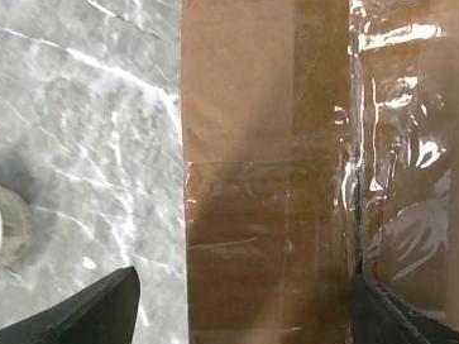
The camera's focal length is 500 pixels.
Input: Could you check whether the box at (x=349, y=81) is right or left of the gripper in this image?
Output: right
Input: Would the fingertips end up short of the box at (x=349, y=81) if the gripper moved forward exactly 0.8 inches? Yes or no?
Output: yes
